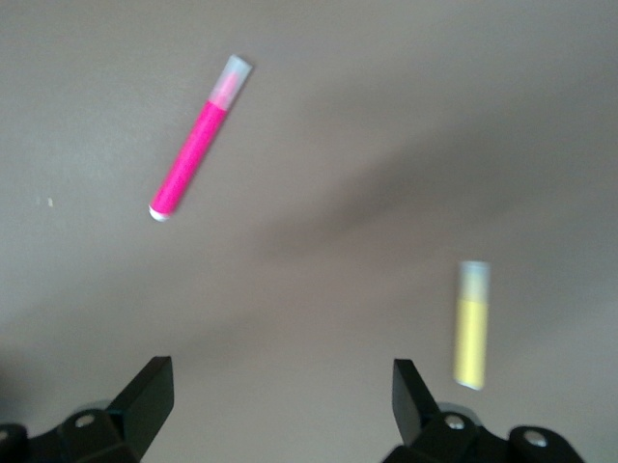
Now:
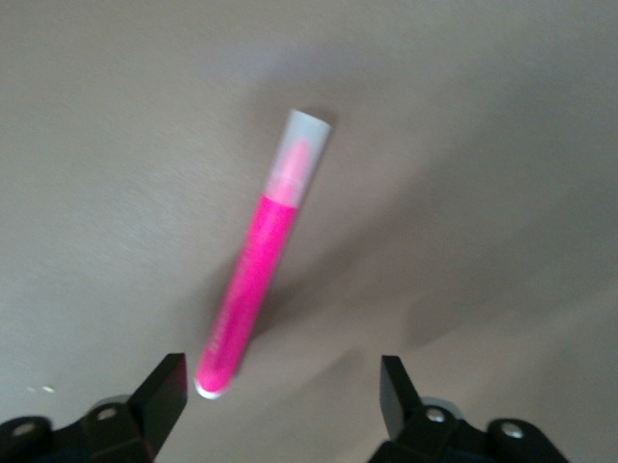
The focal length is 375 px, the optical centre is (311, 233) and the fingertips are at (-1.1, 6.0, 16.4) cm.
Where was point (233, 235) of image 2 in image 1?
[186, 121]
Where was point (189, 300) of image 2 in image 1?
[153, 157]
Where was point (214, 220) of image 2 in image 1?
[177, 110]
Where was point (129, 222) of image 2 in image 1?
[123, 100]
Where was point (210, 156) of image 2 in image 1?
[179, 71]
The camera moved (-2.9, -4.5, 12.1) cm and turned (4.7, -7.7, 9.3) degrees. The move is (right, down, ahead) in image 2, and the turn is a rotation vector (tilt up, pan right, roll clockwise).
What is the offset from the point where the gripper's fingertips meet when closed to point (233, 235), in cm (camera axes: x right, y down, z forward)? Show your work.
Same point in image 1: (186, 121)
Lens distortion: small
Corrected for the turn = (186, 121) rotated by (-4.7, 7.7, -9.3) degrees = (229, 173)
Disparity in y = 173 - 235 = -62 px
Pixels from centre = 173 - 233 = -60 px
Depth = (focal length × move down - pixels from centre × move ahead) / disparity = (375 × (-4.5) - (-60) × 12.1) / (-62) = (-1687.5 - (-726)) / (-62) = -961.5 / (-62) = 15.5 cm
Right of the camera = (x - centre x) × depth / focal length = (233 - 311) × 15.5 / 375 = -3.2 cm
Down from the camera = (y - centre y) × depth / focal length = (235 - 233) × 15.5 / 375 = 0.1 cm
From the fingertips = (right, down, depth) - fingertips = (-3.2, 0.1, 15.5) - (-1.1, 6.0, 16.4) = (-2.1, -5.9, -0.9) cm
Between the fingers? no
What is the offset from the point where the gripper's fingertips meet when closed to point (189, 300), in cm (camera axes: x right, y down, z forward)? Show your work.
Same point in image 1: (153, 157)
Lens distortion: small
Corrected for the turn = (153, 157) rotated by (-4.7, 7.7, -9.3) degrees = (204, 212)
Disparity in y = 212 - 300 = -88 px
Pixels from centre = 212 - 233 = -21 px
Depth = (focal length × move down - pixels from centre × move ahead) / disparity = (375 × (-4.5) - (-21) × 12.1) / (-88) = (-1687.5 - (-254.1)) / (-88) = -1433.4 / (-88) = 16.3 cm
Right of the camera = (x - centre x) × depth / focal length = (189 - 311) × 16.3 / 375 = -5.3 cm
Down from the camera = (y - centre y) × depth / focal length = (300 - 233) × 16.3 / 375 = 2.9 cm
From the fingertips = (right, down, depth) - fingertips = (-5.3, 2.9, 16.3) - (-1.1, 6.0, 16.4) = (-4.2, -3.1, -0.1) cm
Between the fingers? no
